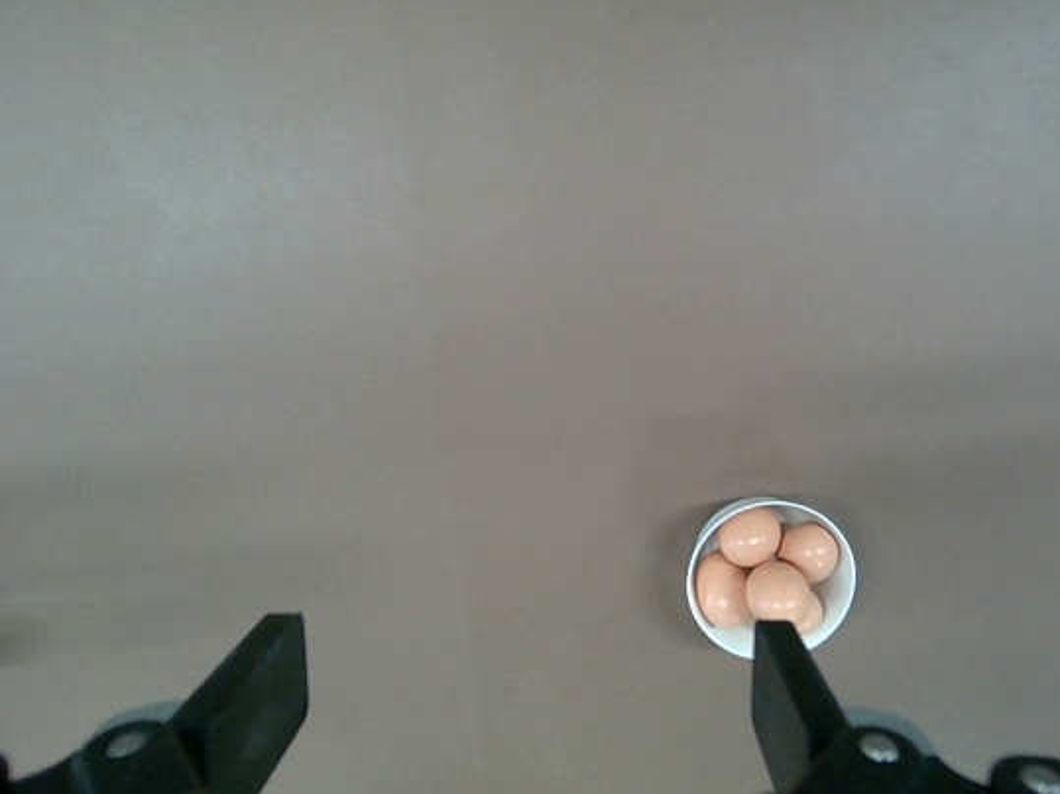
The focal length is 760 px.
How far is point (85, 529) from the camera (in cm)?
57.1
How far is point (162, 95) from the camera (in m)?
0.527
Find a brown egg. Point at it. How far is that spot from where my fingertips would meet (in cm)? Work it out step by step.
Where the fingertips would meet: at (536, 635), depth ≈ 16.4 cm
Brown egg: at (750, 537), depth ≈ 52.0 cm
Forward = object depth − fingertip depth = 52.0 − 16.4 = 35.6 cm
Right of the fingertips ≈ 12.3 cm
Down from the fingertips ≈ 6.3 cm
Total distance = √(forward² + right² + down²) = √(35.6² + 12.3² + 6.3²) = 38.2 cm
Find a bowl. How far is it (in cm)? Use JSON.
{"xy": [838, 590], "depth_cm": 53.8}
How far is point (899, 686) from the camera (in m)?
0.591
